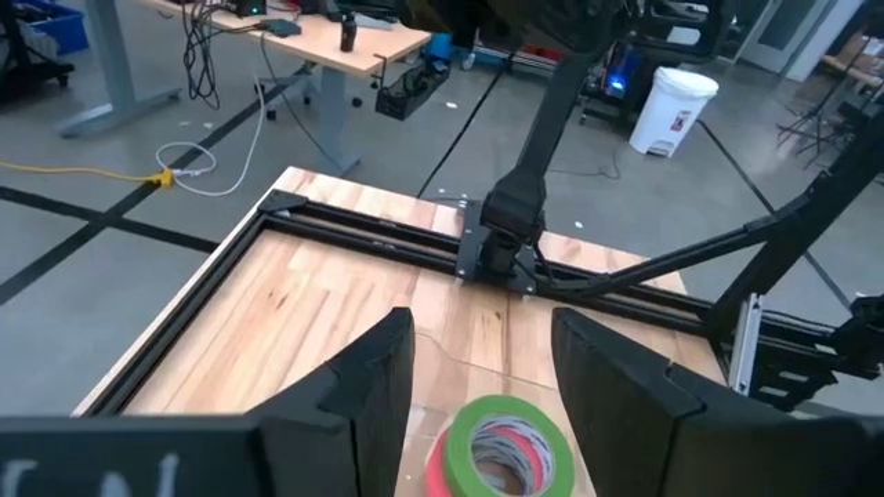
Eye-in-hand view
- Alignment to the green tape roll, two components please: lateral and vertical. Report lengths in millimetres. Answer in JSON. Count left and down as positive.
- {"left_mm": -35, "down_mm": 240}
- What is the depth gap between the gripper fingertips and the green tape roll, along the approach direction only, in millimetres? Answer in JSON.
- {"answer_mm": 268}
